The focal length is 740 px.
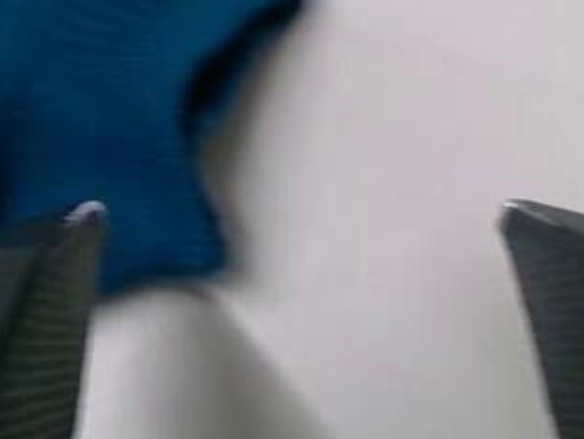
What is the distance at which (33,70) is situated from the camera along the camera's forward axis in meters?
0.139

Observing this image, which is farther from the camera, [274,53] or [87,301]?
[274,53]

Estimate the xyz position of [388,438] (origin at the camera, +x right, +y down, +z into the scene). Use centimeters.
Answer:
(1.3, 3.1, 10.9)

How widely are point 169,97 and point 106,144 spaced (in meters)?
0.015

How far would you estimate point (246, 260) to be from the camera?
0.124m

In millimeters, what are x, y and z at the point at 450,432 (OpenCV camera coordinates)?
(22, 29, 106)

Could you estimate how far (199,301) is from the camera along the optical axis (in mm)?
123

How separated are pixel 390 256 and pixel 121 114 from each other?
0.055 m

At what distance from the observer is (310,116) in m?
0.130

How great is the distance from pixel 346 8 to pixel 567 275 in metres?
0.070

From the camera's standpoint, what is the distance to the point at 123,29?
138mm

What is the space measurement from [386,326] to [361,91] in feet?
0.135

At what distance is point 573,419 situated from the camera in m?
0.087

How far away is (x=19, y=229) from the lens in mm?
86

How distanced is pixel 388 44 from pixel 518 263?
49mm

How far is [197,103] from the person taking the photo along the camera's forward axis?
13.4cm

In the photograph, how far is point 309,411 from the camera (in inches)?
4.49

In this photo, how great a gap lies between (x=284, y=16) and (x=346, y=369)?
0.219 ft

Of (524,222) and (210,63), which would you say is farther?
(210,63)

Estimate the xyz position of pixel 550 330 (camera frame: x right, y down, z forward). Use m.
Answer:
(0.032, 0.013, 0.095)
